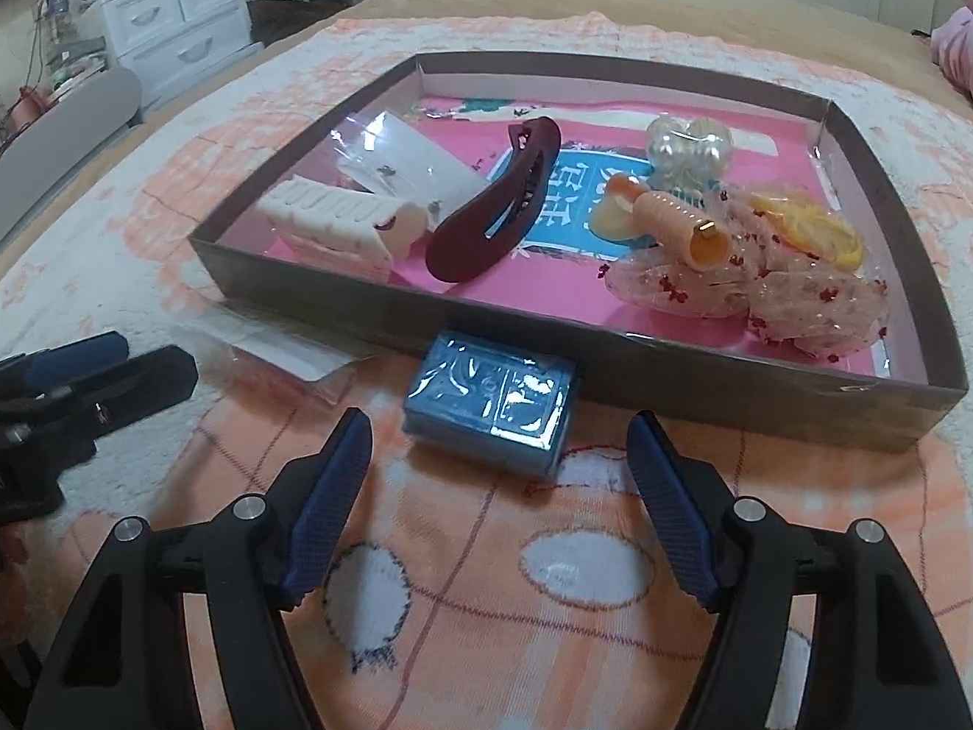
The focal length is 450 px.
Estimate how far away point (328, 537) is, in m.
0.082
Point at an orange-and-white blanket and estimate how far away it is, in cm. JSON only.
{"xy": [860, 477], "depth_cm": 10.3}
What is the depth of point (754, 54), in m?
0.380
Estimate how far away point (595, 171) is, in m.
0.223
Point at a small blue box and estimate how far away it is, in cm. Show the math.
Position in the image: (493, 401)
Opposite edges: (412, 385), (569, 424)
Apparent size = sqrt((569 - 412)**2 + (424 - 385)**2) = 162 px
Actual size ~ 4.2 cm
Depth = focal length * actual size / apparent size = 450 * 4.2 / 162 = 11.7 cm
